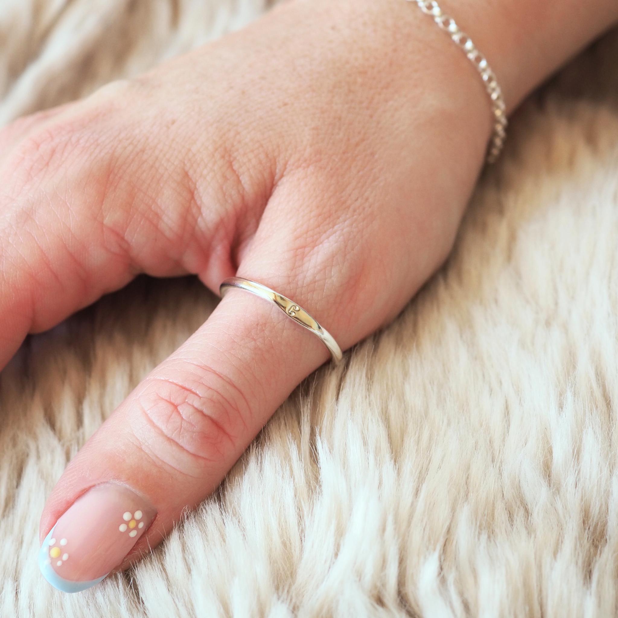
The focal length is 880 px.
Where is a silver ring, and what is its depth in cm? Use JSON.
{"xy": [285, 309], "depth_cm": 12.8}
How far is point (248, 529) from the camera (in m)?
0.116
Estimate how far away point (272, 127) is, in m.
0.140
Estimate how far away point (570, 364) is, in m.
0.128
